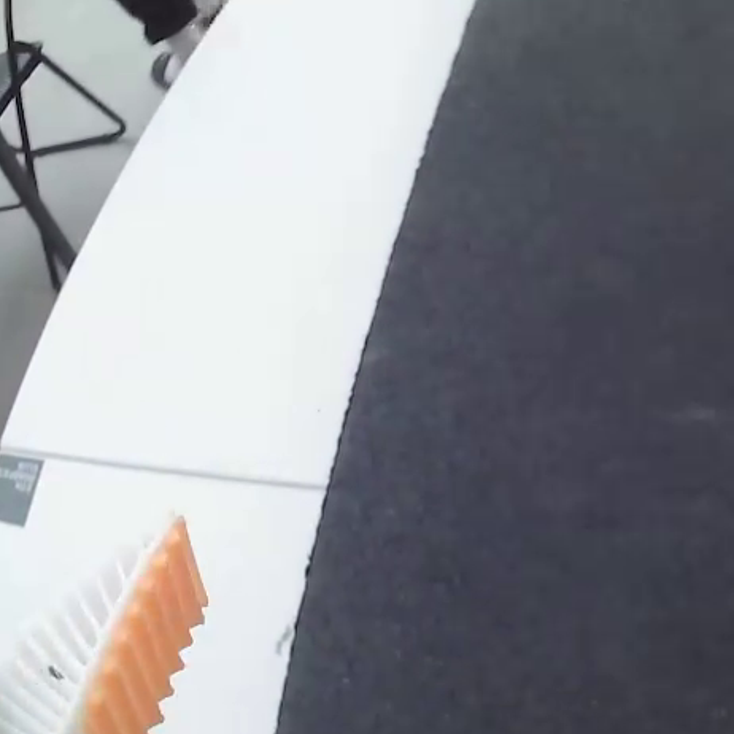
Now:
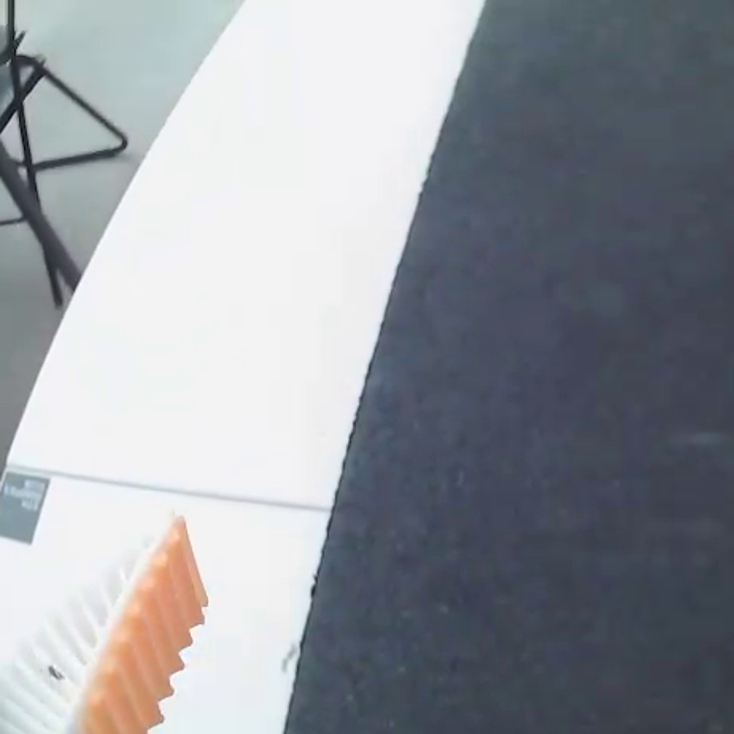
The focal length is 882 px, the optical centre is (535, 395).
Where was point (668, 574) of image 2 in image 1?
[667, 553]
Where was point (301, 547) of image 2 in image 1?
[295, 527]
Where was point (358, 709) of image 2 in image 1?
[353, 691]
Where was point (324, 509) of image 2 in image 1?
[319, 487]
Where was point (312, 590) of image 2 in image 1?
[306, 570]
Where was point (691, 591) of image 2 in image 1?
[691, 571]
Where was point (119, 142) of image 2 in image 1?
[118, 127]
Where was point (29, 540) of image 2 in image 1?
[22, 523]
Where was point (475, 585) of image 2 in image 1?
[472, 565]
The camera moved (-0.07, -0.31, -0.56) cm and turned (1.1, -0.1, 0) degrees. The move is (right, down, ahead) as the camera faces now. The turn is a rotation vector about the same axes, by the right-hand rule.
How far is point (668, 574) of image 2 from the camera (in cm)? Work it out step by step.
Match in image 1: (667, 553)
Lens distortion: small
With the camera's turn undone = (667, 553) rotated by (-1.1, 0.1, 0) degrees = (669, 571)
Shift in y = 571 - 574 = -3 px, too small to triangulate
Depth ≈ 40.6 cm
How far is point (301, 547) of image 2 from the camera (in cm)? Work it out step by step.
Match in image 1: (295, 527)
Lens distortion: too large to triangulate
Depth ≈ 45.0 cm
